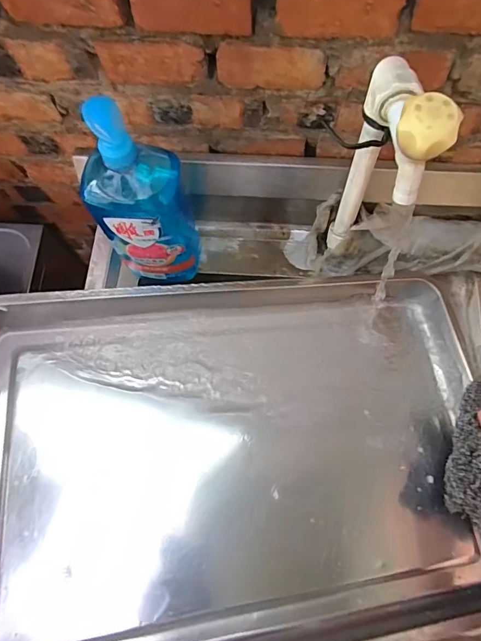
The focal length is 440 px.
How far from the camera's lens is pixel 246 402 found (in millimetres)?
526

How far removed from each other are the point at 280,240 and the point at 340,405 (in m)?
0.271

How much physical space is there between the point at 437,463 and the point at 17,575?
46.9cm

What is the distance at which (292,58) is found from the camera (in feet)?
1.430

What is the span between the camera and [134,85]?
48.4 cm

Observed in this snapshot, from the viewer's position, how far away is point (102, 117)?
1.341 ft

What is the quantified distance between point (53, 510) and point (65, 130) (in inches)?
18.04

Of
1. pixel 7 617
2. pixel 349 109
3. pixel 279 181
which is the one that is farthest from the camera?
pixel 279 181

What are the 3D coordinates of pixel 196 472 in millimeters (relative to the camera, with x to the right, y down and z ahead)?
(-50, 174, 501)

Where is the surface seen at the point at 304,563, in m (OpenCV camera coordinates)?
(0.068, 0.259, 0.465)

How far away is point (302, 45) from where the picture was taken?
0.419 meters

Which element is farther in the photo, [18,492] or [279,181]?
[279,181]

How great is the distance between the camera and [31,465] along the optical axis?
464 millimetres

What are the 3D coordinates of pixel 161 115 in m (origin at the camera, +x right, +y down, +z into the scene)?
(-0.096, -0.249, 0.528)

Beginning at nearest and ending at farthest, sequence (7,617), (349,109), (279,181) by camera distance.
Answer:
1. (7,617)
2. (349,109)
3. (279,181)

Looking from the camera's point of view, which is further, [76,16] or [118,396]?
[118,396]

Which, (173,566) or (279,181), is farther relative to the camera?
(279,181)

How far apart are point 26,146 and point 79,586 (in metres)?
0.544

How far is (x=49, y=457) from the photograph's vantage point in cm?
47.1

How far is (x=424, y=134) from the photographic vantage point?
31.2cm

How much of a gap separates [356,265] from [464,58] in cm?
27.9

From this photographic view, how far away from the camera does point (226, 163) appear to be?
1.969 ft
